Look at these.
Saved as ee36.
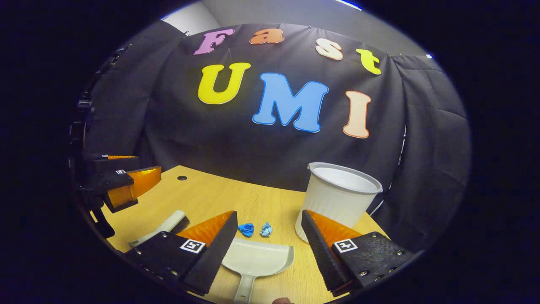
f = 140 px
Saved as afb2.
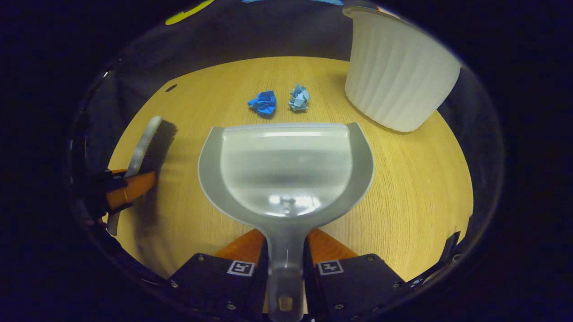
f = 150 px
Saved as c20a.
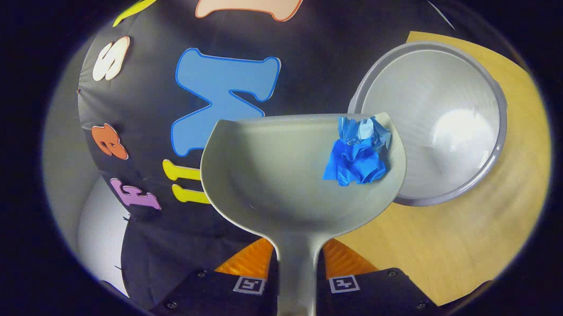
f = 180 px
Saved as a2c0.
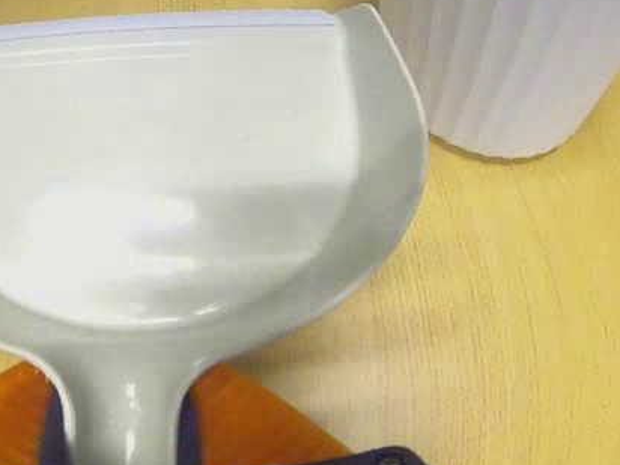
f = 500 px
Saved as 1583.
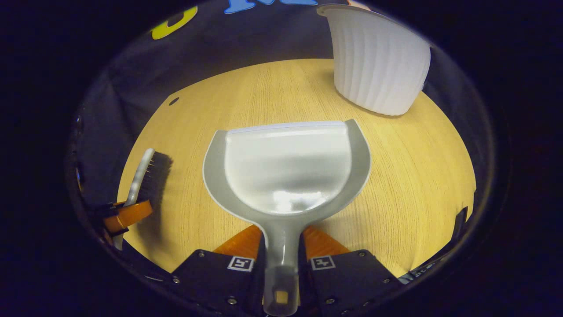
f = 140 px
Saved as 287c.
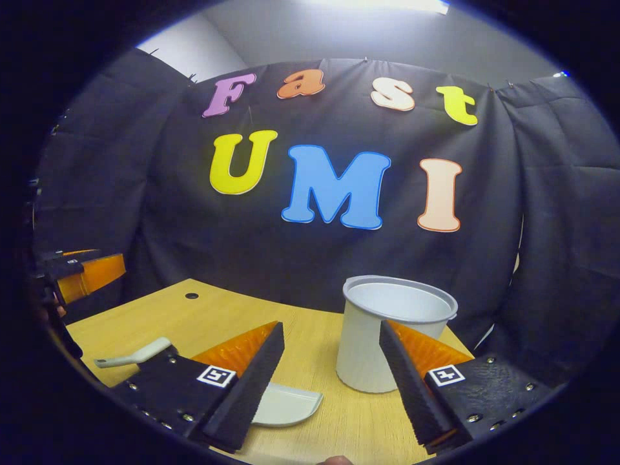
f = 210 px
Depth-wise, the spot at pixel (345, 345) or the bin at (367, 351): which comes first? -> The bin at (367, 351).
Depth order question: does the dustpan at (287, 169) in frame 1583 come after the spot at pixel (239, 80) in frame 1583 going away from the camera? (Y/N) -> N.
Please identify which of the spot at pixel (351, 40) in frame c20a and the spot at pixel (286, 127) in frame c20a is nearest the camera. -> The spot at pixel (286, 127) in frame c20a.
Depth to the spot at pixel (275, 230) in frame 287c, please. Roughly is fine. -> Approx. 712 mm.
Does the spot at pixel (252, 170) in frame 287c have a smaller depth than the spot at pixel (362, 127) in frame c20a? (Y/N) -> N.
